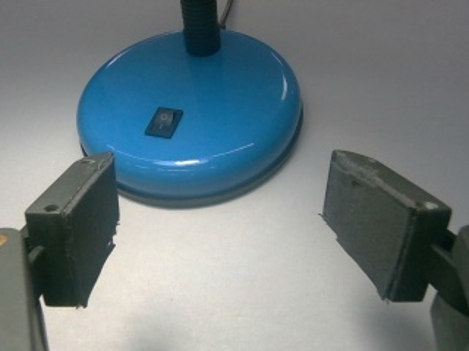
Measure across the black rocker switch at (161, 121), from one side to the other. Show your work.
True span ≈ 1.5 cm
Edge pixels: (152, 117), (175, 128)
Apparent span = √((175 - 152)² + (128 - 117)²) = 25 px
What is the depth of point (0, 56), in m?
0.272
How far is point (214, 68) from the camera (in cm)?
19.9
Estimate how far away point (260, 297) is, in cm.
13.7
